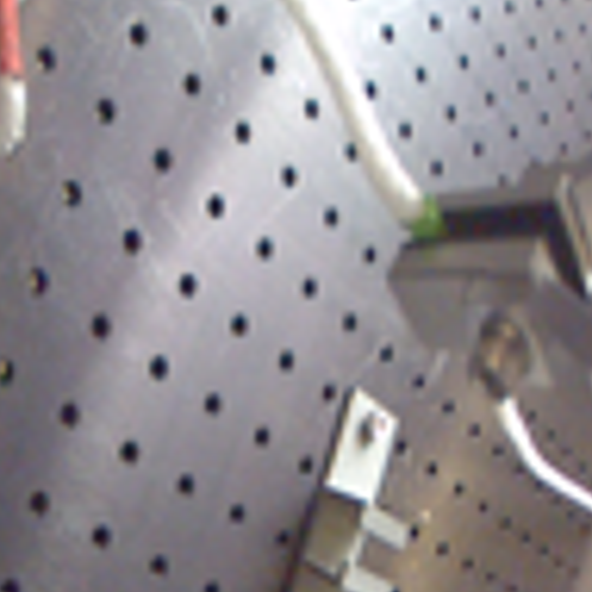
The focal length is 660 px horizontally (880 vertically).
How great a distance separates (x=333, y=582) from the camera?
24.9 cm

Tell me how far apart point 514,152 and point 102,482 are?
10.08 inches

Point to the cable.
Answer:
[333,65]

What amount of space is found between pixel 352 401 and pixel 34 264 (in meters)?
0.14

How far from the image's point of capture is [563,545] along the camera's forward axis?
15.62 inches

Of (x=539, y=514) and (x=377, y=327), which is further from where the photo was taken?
(x=539, y=514)

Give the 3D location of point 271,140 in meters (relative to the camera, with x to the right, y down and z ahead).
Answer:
(-0.010, -0.046, 0.253)

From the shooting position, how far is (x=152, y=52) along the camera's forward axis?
8.72 inches

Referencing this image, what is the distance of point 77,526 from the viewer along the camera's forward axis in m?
0.21

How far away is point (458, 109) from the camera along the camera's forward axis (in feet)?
1.05

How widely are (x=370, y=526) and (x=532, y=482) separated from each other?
6.41 inches

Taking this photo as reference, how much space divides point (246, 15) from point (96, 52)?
0.06 meters

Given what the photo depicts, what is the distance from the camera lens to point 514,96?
1.149 feet

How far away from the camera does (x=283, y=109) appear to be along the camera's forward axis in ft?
0.84

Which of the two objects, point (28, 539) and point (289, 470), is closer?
point (28, 539)

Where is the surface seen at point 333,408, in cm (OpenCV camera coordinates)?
(1.6, 3.6, 27.6)

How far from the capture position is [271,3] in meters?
0.25

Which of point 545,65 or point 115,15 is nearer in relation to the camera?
point 115,15
